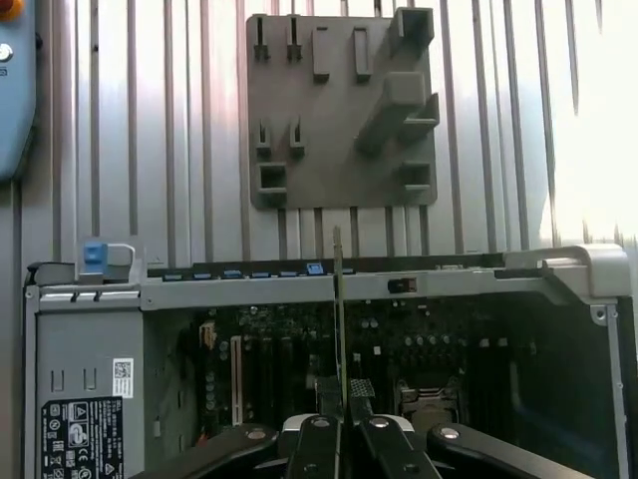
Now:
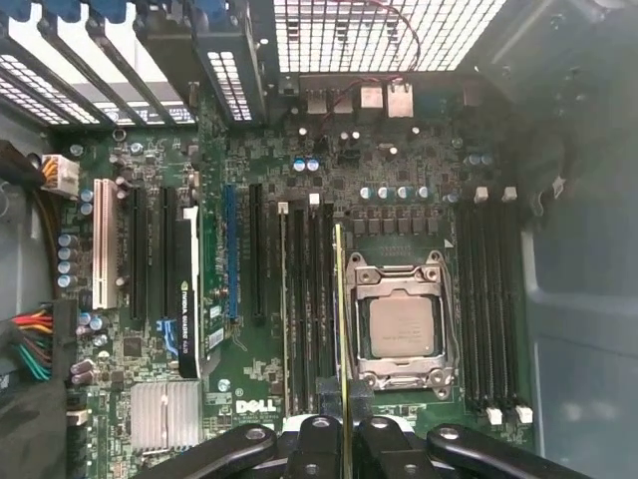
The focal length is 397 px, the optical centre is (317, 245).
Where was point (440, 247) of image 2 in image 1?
[456, 374]
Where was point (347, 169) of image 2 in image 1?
[394, 321]
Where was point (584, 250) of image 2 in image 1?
[548, 394]
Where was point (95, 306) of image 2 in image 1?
[234, 424]
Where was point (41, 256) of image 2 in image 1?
[194, 390]
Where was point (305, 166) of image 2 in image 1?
[369, 324]
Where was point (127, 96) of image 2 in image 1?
hidden
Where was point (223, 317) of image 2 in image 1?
hidden
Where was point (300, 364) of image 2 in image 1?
hidden
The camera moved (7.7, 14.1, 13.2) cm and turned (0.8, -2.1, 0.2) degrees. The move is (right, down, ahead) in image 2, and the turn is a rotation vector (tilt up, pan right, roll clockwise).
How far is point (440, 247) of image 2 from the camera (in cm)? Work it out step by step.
In image 1: (456, 374)
Lens distortion: small
Corrected for the turn = (456, 374) rotated by (-0.8, 2.1, -0.2) degrees = (474, 381)
Shift in y = 381 - 247 = 134 px
Pixels from centre = 381 - 245 = 136 px
Depth = (focal length * move down - pixels from centre * move ahead) / shift = (397 * 14.1 - 136 * 13.2) / 134 = (5597.7 - 1795.2) / 134 = 3802.5 / 134 = 28.4 cm
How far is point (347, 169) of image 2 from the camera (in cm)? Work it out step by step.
In image 1: (394, 321)
Lens distortion: small
Corrected for the turn = (394, 321) rotated by (-0.8, 2.1, -0.2) degrees = (410, 327)
Shift in y = 327 - 169 = 158 px
Pixels from centre = 327 - 245 = 82 px
Depth = (focal length * move down - pixels from centre * move ahead) / shift = (397 * 14.1 - 82 * 13.2) / 158 = (5597.7 - 1082.4) / 158 = 4515.3 / 158 = 28.6 cm
